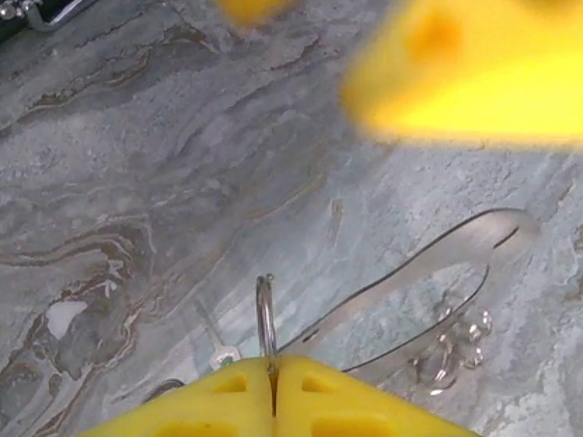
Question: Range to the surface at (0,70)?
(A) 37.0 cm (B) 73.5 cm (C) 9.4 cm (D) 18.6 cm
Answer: A

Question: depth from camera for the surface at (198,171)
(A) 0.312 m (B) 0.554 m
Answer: A

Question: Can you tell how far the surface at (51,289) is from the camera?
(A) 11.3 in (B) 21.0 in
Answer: A

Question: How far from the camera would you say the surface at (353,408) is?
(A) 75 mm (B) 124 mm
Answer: A

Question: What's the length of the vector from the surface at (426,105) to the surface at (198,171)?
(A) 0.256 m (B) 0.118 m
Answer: A

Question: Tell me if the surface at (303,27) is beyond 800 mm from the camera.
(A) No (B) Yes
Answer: A

